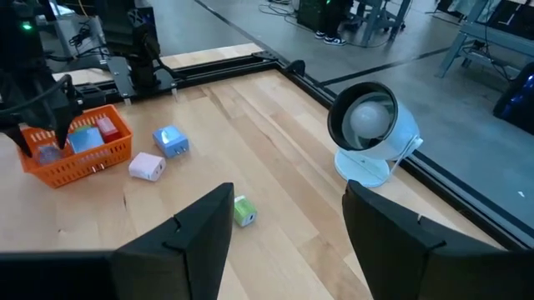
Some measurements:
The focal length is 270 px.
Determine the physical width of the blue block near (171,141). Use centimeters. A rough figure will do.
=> 5
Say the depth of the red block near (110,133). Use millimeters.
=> 472
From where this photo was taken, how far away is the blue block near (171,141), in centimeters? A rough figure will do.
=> 50
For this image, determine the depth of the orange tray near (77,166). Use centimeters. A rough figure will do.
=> 42
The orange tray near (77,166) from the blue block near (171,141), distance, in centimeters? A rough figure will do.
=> 15
